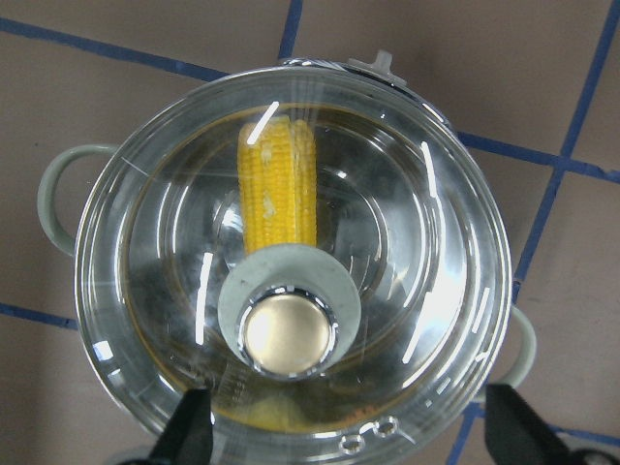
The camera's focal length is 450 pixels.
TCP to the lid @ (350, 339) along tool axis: 0.062 meters
